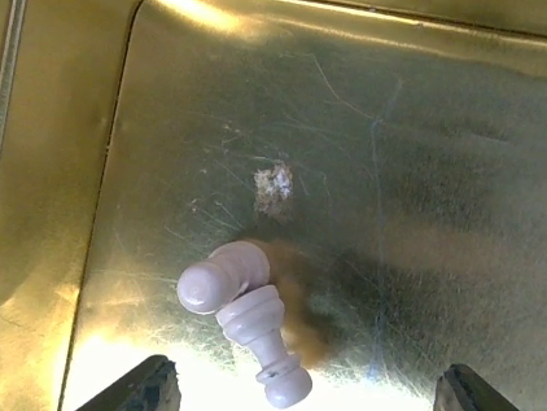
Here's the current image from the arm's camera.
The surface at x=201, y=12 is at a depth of 13 cm.
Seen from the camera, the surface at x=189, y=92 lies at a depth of 14 cm.
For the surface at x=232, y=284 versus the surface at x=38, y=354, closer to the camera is the surface at x=232, y=284.
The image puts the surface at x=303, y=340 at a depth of 13 cm.
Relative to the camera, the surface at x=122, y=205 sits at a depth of 14 cm.
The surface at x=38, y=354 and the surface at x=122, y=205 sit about 4 cm from each other.
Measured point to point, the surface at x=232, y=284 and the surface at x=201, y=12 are 7 cm apart.
